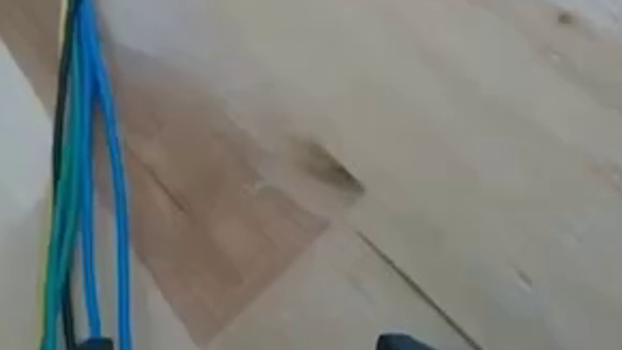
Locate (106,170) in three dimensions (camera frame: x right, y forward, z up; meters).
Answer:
(-0.052, 0.174, 0.001)

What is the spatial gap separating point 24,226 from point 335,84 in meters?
0.09

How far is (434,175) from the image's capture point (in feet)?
0.43

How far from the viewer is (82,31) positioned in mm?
200

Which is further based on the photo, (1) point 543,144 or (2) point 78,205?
(2) point 78,205

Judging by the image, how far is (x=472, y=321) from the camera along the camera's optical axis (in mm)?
117

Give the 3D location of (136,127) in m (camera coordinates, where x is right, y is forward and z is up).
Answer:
(-0.044, 0.175, 0.012)

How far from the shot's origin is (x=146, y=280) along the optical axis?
15.2cm

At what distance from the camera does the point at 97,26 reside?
201 millimetres

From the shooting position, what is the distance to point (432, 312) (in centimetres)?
12.0

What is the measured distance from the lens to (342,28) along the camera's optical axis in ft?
0.51

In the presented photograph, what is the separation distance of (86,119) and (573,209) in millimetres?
123

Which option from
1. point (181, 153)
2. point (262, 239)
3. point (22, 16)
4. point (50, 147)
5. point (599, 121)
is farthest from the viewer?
point (22, 16)

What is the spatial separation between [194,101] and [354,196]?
2.09 inches

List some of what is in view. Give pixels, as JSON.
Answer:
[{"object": "cables", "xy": [91, 280]}]

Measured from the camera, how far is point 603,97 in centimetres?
12.4

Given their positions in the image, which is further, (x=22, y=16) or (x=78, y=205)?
(x=22, y=16)

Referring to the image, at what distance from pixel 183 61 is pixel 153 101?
13 millimetres
